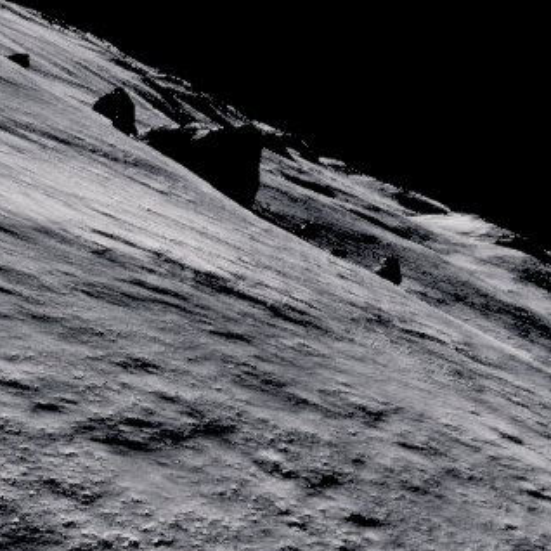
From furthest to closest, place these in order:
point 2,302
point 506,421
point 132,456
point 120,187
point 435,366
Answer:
point 120,187
point 435,366
point 506,421
point 2,302
point 132,456

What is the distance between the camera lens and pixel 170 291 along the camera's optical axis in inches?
619

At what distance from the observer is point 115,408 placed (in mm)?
8886

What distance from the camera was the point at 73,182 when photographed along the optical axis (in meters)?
23.5

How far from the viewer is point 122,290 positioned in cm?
1423

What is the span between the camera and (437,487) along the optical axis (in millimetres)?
10853

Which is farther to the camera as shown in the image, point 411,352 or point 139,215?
point 139,215

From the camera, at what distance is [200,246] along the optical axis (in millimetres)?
22516

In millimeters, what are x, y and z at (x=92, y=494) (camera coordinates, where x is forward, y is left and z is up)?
(6733, 2289, -2768)

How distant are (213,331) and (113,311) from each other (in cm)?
258

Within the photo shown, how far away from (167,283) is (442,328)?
17282 millimetres

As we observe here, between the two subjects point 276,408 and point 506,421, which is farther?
point 506,421

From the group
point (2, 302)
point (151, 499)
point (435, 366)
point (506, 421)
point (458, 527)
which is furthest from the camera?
point (435, 366)

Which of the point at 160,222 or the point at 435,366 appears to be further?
the point at 160,222

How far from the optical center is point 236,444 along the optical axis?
30.5 ft

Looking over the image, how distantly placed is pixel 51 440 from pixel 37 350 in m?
2.58

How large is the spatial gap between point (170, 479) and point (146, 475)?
35 cm

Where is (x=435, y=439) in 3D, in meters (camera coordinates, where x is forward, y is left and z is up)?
(13.50, -4.14, -4.23)

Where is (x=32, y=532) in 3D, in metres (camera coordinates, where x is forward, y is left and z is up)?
(5.80, 2.64, -2.81)

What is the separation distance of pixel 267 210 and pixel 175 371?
67810mm

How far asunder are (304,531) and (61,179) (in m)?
19.0

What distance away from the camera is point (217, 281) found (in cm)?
1885

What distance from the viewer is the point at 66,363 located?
31.7 feet
